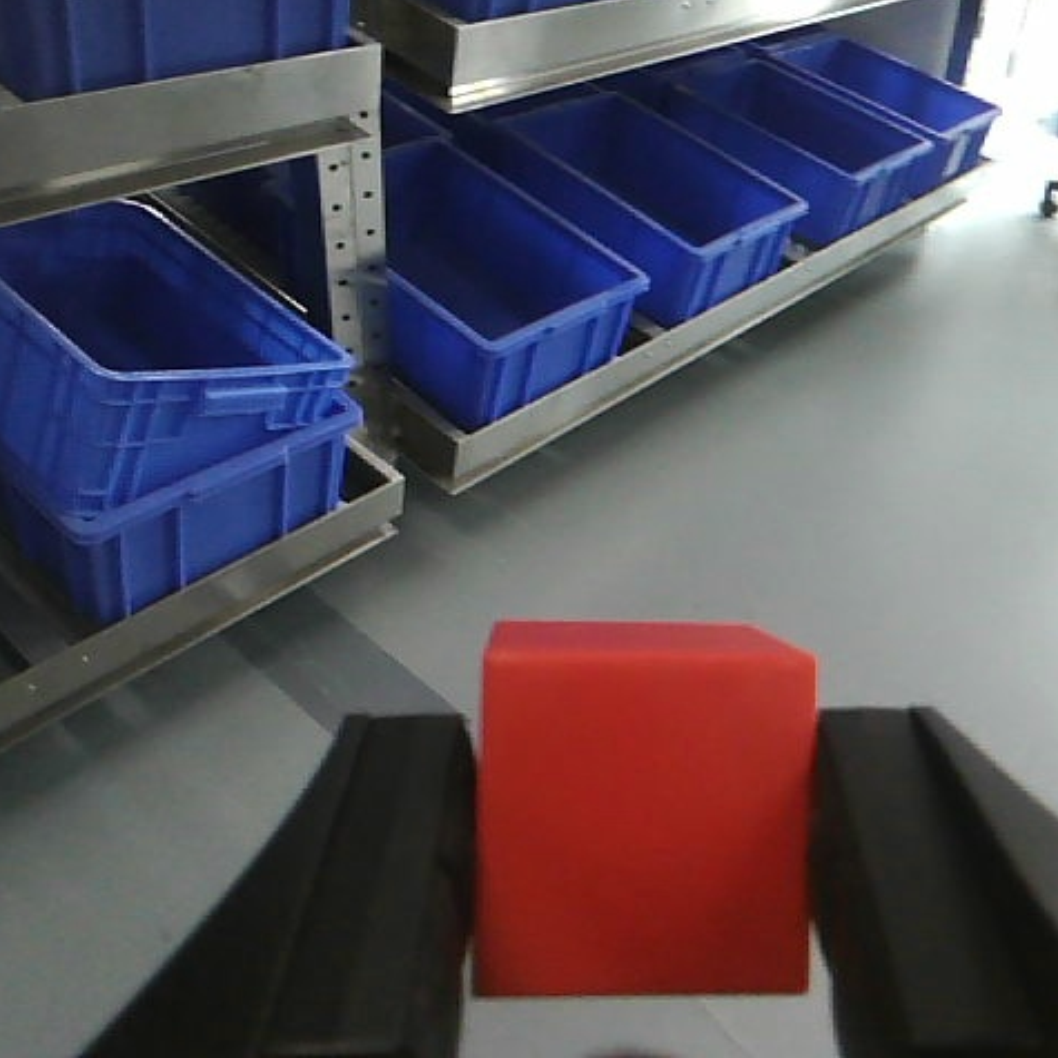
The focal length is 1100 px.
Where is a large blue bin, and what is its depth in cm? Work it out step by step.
Location: (800, 116)
Endpoints: (675, 88), (894, 206)
Size in pixels = √((894 - 675)² + (206 - 88)²) = 249 px
Physical size ≈ 51.6 cm
Distance from the camera = focal length · physical size / size in pixels = 1100 · 51.6 / 249 = 228.0 cm
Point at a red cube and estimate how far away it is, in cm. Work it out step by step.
Location: (647, 747)
Endpoints: (643, 994), (649, 625)
Size in pixels = √((649 - 643)² + (994 - 625)²) = 369 px
Physical size ≈ 3.5 cm
Distance from the camera = focal length · physical size / size in pixels = 1100 · 3.5 / 369 = 10.4 cm
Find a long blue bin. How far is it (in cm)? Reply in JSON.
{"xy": [508, 306], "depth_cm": 179.1}
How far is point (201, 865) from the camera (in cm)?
120.9
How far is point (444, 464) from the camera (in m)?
1.54
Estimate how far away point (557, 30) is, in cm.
132.7
